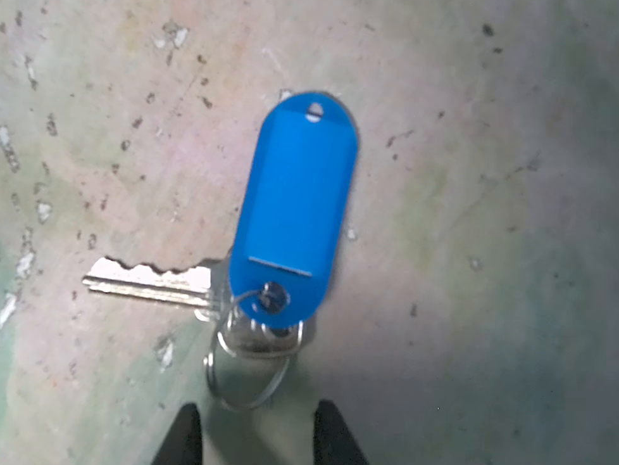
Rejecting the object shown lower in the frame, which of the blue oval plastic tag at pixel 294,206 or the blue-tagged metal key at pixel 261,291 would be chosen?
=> The blue oval plastic tag
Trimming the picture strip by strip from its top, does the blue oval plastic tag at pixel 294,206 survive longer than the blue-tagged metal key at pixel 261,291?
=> No
